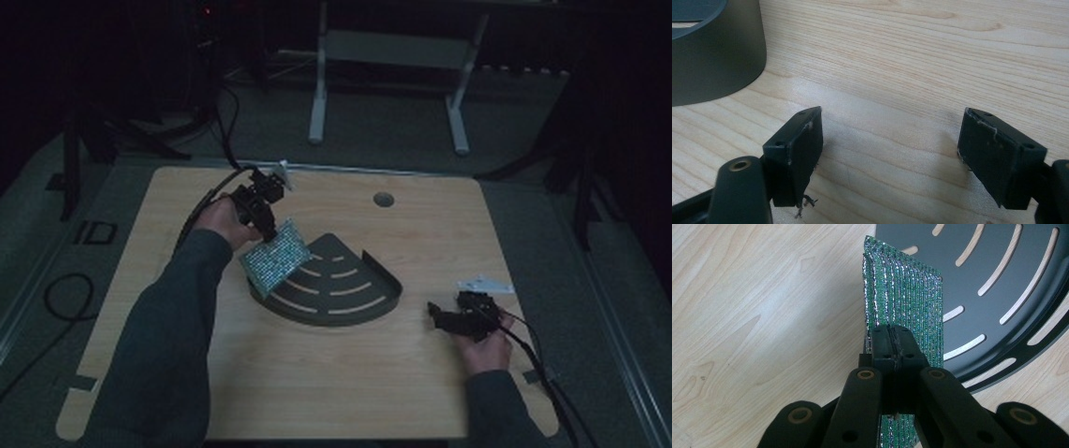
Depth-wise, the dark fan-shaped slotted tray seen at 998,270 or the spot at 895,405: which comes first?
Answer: the spot at 895,405
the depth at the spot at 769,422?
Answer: 22.4 cm
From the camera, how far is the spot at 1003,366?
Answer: 21.4 cm
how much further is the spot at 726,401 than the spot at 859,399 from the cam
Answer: 15.9 cm
